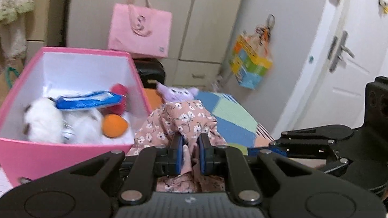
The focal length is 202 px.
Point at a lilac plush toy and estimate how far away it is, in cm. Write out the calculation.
Position in the image: (177, 94)
Edge pixels: (158, 92), (194, 97)
Size in the image = √((194 − 158)² + (97 − 92)²) = 36 px
Actual size ≈ 9.2 cm
Depth = focal length × actual size / size in the image = 202 × 9.2 / 36 = 51.6 cm
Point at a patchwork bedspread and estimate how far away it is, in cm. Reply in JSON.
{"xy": [237, 122], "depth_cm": 50.0}
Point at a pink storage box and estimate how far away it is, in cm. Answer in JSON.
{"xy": [52, 150], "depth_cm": 15.8}
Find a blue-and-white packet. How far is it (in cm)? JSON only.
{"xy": [90, 101], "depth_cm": 31.6}
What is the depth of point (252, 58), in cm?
98.6
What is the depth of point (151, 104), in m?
0.475
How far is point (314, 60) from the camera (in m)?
0.803
